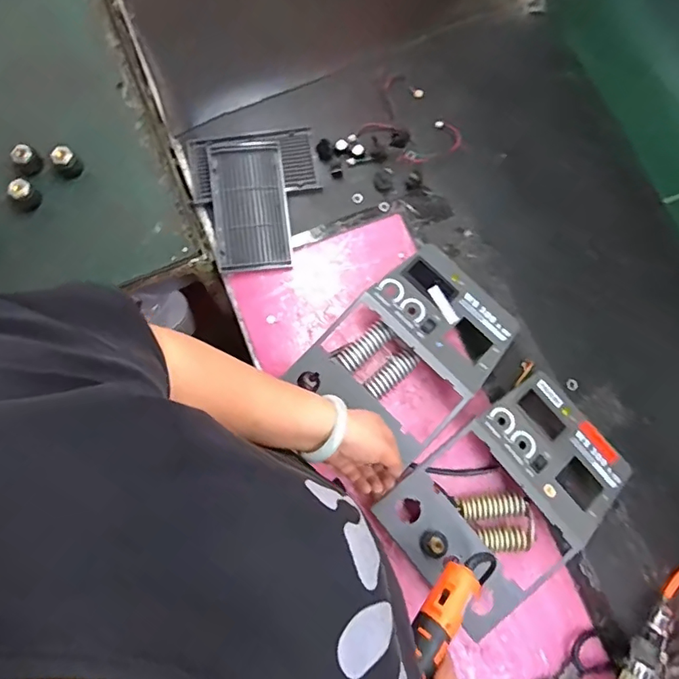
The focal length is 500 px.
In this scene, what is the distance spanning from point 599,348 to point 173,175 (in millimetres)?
701

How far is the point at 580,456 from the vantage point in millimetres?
686

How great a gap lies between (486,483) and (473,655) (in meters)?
0.22

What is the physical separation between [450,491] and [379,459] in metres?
0.20

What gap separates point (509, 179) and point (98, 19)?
0.73 m

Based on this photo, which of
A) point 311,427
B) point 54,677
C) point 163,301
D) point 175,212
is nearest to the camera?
point 54,677

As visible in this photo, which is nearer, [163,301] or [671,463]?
[671,463]

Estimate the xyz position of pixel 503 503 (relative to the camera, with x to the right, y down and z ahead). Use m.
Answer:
(0.219, 0.220, 0.700)

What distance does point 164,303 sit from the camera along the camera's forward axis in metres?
1.00

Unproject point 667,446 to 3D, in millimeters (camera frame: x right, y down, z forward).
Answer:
(468, 152, 752)

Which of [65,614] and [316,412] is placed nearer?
[65,614]

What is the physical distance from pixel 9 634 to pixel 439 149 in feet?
2.66

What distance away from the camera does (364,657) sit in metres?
0.25

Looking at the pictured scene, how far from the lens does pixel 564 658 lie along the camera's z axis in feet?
2.23

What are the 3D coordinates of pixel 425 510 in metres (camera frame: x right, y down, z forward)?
(0.107, 0.217, 0.656)

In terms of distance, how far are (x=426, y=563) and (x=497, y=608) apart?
0.10 m

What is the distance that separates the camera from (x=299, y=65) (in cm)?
84.1

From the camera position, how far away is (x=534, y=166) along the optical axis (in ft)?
2.66

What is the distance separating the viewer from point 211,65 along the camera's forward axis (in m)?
0.83

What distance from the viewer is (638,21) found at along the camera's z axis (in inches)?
35.59

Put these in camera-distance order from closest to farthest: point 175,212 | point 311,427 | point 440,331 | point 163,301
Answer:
point 311,427 → point 440,331 → point 175,212 → point 163,301

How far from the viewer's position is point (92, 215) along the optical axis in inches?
30.09
